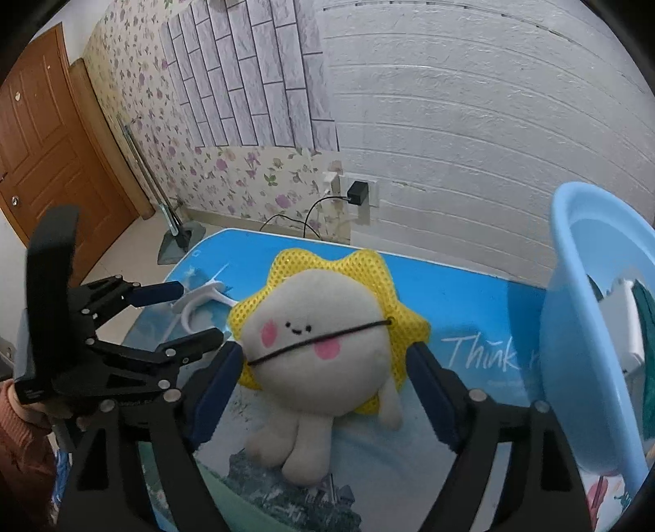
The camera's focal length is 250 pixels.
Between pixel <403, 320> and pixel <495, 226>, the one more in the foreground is pixel <403, 320>.
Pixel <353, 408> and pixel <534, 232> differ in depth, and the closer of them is pixel <353, 408>.
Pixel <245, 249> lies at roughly 9.9 inches from the camera.
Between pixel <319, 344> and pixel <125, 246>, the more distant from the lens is pixel <125, 246>.
